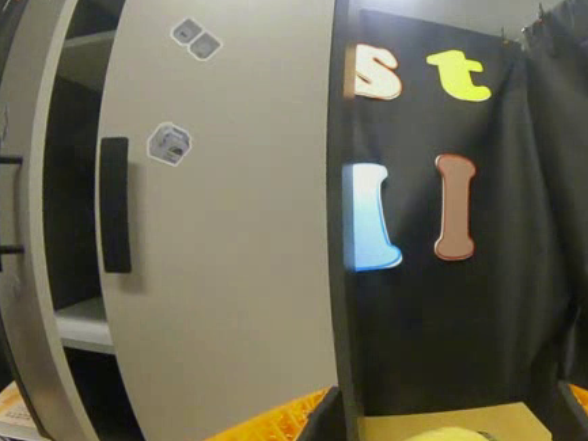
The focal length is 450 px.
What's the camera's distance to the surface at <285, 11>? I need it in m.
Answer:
0.449 m
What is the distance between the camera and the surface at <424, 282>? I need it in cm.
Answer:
115.8 cm
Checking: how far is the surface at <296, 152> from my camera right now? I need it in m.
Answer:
0.455 m
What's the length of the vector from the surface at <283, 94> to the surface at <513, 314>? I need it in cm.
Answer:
111.3 cm
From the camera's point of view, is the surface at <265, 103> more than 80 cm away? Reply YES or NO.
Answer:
NO
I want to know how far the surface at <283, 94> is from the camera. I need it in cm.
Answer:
45.3 cm
